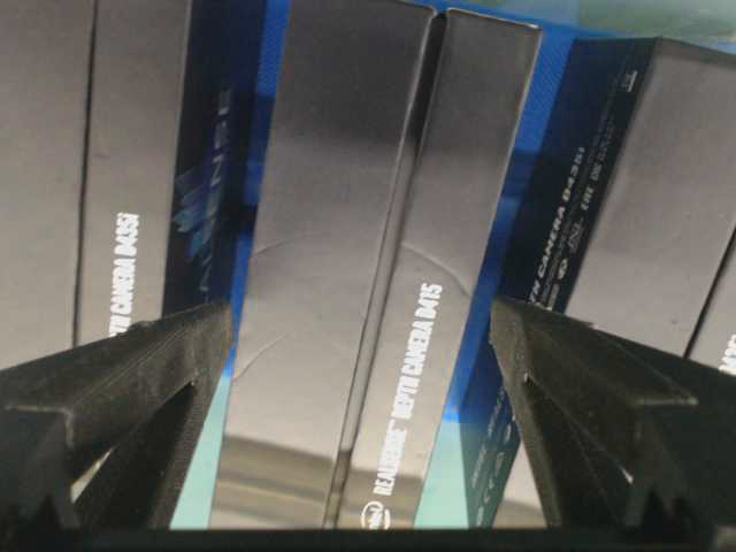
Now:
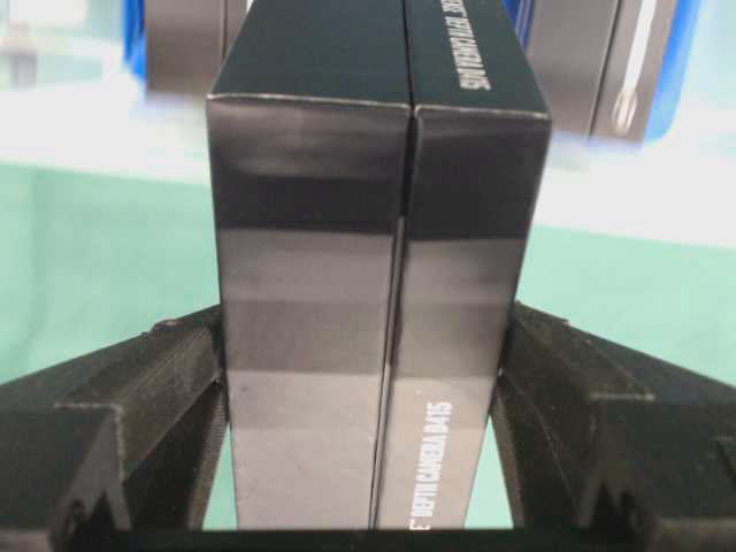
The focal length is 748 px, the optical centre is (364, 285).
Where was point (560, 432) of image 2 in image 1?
on the gripper
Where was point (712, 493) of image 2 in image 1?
on the gripper
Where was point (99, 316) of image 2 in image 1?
out of view
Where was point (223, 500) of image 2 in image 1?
out of view
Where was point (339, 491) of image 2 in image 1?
out of view
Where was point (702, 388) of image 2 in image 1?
on the gripper
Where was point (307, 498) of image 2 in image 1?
out of view
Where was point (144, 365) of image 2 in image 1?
on the gripper
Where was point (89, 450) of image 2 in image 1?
on the gripper
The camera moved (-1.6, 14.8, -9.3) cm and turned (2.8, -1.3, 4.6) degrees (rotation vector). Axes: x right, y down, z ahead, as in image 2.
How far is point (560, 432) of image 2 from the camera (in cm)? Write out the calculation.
Same point in image 1: it moves with the camera, so can't triangulate
Depth by eye: about 11.2 cm
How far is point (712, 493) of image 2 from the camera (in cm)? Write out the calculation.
Same point in image 1: it moves with the camera, so can't triangulate
Depth by eye: about 7.8 cm
